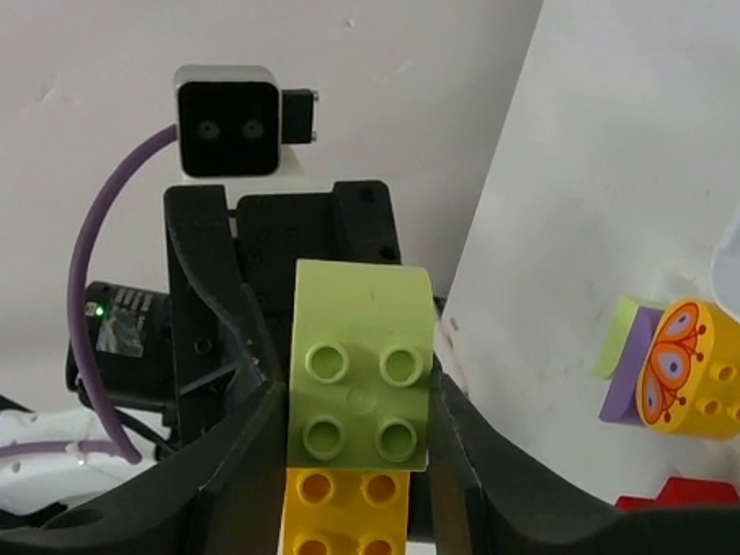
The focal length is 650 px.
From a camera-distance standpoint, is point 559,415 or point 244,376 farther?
point 559,415

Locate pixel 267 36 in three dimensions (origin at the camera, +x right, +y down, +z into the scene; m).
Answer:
(-0.100, -0.235, 0.641)

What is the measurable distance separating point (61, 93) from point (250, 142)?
0.46 m

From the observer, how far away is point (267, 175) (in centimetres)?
28.0

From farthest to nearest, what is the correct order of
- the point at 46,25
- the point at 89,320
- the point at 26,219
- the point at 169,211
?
the point at 26,219 > the point at 46,25 > the point at 89,320 > the point at 169,211

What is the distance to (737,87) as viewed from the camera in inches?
12.60

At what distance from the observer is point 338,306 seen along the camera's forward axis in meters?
0.15

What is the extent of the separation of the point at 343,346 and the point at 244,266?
0.370 ft

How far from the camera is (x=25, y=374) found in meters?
0.76

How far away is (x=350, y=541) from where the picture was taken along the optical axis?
0.15 m

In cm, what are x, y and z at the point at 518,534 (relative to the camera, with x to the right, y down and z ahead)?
(1.4, 2.4, 5.9)

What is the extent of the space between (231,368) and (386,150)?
1.730 ft

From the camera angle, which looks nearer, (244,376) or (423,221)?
(244,376)

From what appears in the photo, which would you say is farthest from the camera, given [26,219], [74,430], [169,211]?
[26,219]

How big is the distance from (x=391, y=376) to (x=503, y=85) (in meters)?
0.61

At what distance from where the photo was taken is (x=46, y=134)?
25.63 inches

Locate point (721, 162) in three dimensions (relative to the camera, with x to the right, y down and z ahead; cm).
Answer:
(17.6, -5.8, 32.1)

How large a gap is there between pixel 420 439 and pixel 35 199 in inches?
25.67

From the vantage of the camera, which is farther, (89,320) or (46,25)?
(46,25)

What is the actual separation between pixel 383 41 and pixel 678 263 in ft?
1.38

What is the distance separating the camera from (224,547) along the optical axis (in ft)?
0.27

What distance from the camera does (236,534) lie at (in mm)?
90

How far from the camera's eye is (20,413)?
1.489 feet
